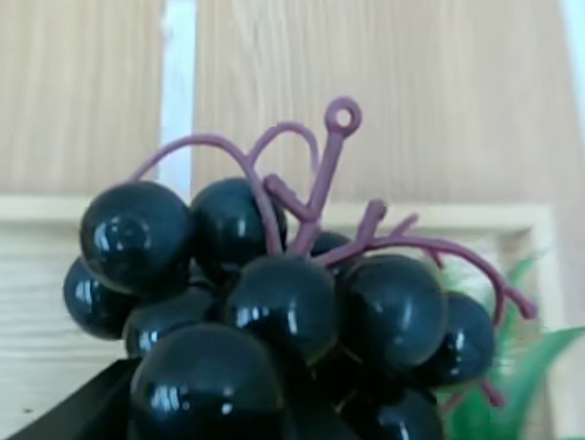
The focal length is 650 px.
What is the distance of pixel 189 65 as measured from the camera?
0.252 metres

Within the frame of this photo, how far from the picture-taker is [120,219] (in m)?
0.124

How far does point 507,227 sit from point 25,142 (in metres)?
0.177

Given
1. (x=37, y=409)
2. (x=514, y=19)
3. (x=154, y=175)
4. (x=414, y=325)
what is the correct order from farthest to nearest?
1. (x=514, y=19)
2. (x=154, y=175)
3. (x=37, y=409)
4. (x=414, y=325)

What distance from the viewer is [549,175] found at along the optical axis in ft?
0.810

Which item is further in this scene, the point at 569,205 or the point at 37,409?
the point at 569,205

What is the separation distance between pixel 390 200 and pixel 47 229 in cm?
12.3

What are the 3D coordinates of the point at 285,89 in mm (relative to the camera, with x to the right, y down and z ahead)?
(-3, -51, 251)

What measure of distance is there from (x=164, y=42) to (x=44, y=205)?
0.278ft

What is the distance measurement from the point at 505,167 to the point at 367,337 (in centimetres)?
14.6

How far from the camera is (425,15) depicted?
263 mm

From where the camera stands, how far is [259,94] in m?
0.250

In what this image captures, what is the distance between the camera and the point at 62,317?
0.216 meters

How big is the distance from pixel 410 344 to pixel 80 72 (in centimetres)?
18.3

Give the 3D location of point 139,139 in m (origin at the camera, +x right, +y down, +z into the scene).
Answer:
(-0.058, -0.031, 0.243)

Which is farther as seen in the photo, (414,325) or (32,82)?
(32,82)

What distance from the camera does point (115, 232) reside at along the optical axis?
0.403ft

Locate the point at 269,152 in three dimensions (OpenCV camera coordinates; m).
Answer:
(-0.009, -0.026, 0.244)

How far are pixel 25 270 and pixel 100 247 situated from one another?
111mm

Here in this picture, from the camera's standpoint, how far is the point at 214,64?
0.829ft

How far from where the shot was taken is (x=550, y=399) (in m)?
0.211

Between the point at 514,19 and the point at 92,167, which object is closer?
the point at 92,167

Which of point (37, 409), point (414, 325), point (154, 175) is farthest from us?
point (154, 175)
